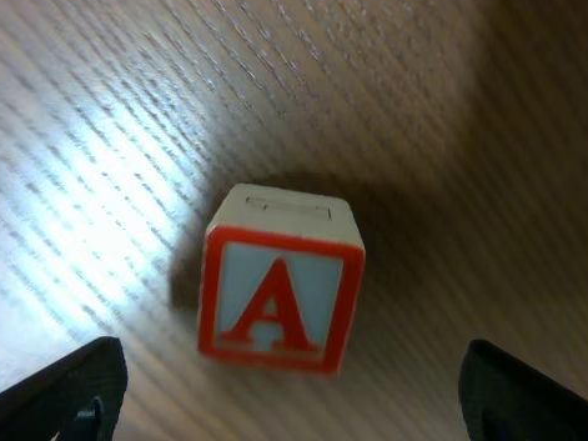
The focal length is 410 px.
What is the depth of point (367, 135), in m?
0.099
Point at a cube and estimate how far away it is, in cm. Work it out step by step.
Pixel: (284, 245)
Edges: (203, 268), (358, 288)
Size in pixels = √((358 - 203)² + (288 - 268)²) = 156 px
Real size ≈ 3.0 cm
Distance = focal length × real size / size in pixels = 410 × 3.0 / 156 = 7.9 cm
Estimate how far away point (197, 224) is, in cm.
10.7
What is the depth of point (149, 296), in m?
0.115
